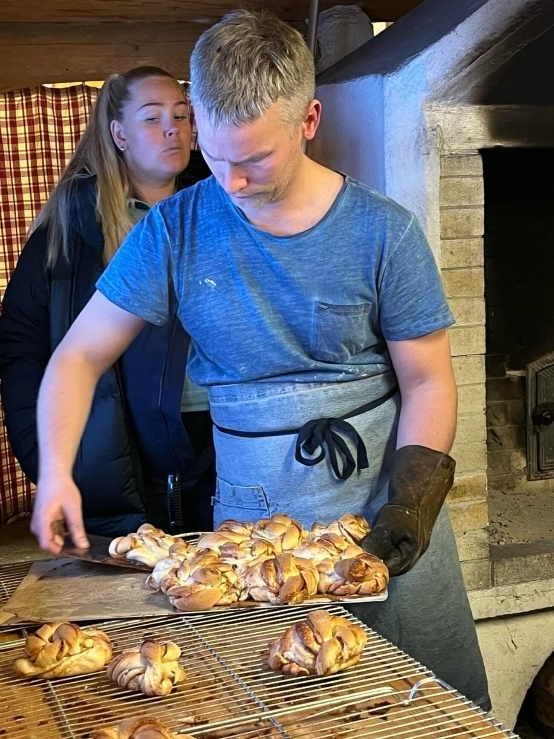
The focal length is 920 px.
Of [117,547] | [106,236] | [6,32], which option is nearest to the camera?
[117,547]

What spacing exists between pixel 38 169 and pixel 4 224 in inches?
8.9

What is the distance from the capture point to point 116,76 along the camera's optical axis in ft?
7.53

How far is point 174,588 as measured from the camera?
1.27 metres

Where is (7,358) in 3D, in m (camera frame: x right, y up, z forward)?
(-0.66, 0.03, 2.23)

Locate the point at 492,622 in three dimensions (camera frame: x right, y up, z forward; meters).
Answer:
(0.60, -0.70, 2.54)

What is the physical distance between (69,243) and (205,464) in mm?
622

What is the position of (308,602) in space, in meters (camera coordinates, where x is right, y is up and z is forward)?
(0.04, -0.32, 1.26)

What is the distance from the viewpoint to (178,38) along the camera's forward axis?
2.79 metres

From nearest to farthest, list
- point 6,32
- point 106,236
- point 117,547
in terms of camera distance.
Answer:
1. point 117,547
2. point 106,236
3. point 6,32

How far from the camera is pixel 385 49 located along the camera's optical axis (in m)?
2.48

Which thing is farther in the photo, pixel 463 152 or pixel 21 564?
pixel 463 152

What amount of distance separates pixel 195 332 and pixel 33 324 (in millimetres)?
818

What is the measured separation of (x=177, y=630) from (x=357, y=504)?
47 centimetres

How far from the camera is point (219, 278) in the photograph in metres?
1.50

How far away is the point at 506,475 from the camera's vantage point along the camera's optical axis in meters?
2.98

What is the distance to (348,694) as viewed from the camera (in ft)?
3.39

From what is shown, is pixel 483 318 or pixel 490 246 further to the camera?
pixel 490 246

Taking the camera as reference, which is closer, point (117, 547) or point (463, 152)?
point (117, 547)

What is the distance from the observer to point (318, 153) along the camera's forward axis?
8.95ft

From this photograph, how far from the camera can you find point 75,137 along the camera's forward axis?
318 centimetres

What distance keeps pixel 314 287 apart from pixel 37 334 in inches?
38.9

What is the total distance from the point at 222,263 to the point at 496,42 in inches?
46.8
